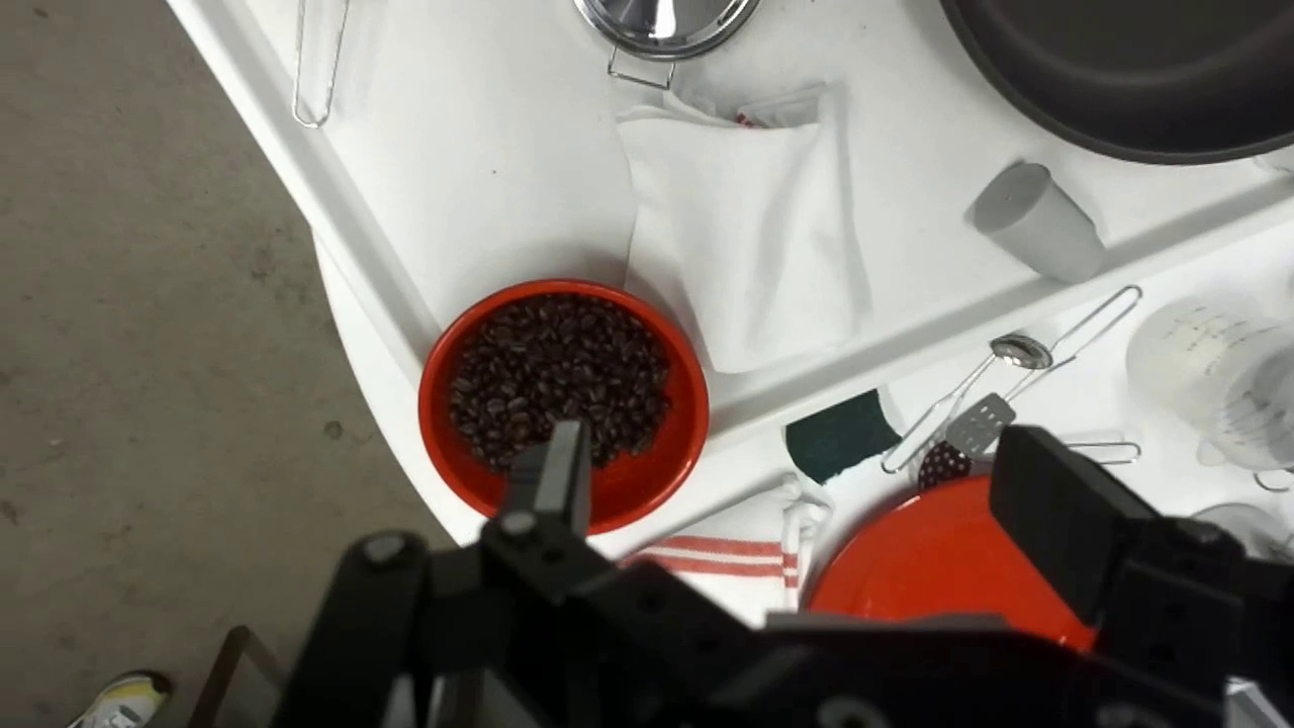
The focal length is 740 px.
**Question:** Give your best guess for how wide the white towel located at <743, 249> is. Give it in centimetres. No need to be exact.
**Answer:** 13 centimetres.

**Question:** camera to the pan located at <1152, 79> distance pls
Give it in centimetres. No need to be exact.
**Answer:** 41 centimetres.

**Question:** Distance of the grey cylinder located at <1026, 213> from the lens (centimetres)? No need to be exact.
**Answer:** 40 centimetres.

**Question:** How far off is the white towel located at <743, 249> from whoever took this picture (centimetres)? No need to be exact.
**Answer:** 45 centimetres.

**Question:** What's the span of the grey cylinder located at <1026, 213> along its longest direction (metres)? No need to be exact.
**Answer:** 0.08 metres.

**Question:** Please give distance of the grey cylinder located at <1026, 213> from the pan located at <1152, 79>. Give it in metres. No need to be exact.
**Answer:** 0.11 metres.

